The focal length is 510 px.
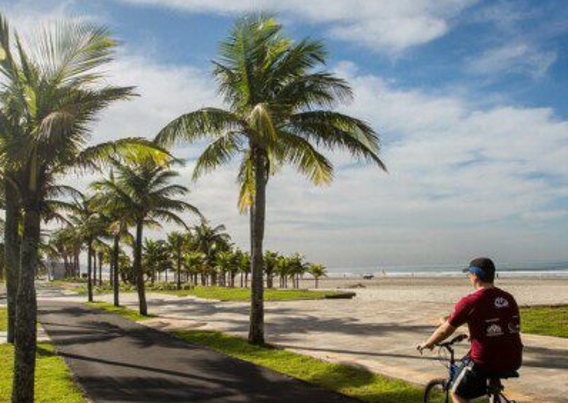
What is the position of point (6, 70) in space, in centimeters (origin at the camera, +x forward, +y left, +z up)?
(721, 377, 178)

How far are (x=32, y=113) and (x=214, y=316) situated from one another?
17882 mm

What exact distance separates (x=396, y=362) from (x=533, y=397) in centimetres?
357

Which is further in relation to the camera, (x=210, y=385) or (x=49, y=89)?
(x=210, y=385)

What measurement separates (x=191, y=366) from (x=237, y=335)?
197 inches

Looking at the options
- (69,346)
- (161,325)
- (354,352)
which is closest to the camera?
(354,352)

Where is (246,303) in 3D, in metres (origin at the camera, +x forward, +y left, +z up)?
(31.08, 2.21, -6.15)

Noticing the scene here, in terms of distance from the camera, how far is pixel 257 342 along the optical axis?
14.0 metres

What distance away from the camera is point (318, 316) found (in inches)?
840

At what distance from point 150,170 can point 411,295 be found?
20.5 m

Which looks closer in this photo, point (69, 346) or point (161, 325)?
point (69, 346)

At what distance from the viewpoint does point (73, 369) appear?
11.8 metres

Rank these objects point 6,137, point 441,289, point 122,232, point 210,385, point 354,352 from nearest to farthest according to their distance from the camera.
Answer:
point 6,137 → point 210,385 → point 354,352 → point 122,232 → point 441,289

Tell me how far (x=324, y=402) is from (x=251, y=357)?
180 inches

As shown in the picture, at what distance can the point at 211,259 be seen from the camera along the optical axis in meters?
65.6

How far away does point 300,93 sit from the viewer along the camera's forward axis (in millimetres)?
14143

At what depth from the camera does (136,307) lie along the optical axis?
32.2 m

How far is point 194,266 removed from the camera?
69.4 m

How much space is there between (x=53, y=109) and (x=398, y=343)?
9674 millimetres

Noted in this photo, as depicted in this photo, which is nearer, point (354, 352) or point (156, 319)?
point (354, 352)

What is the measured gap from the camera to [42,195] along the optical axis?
7.14 meters

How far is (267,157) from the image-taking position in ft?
46.8

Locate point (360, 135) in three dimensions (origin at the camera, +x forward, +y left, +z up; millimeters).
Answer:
(14742, -2247, 1931)
